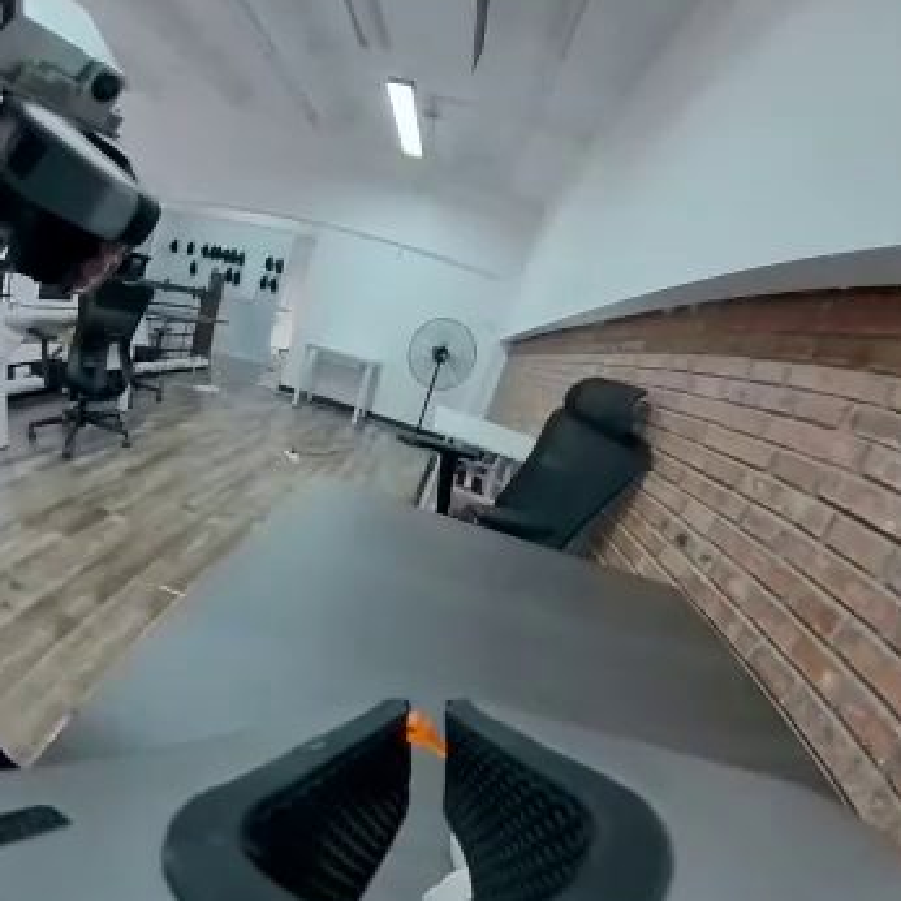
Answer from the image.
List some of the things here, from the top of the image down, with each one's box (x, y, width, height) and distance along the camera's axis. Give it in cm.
black office chair: [26, 279, 128, 179]; 157.2 cm
standing fan: [409, 318, 68, 114]; 391.1 cm
black office chair: [404, 378, 247, 171]; 122.2 cm
white table: [430, 406, 106, 58]; 173.8 cm

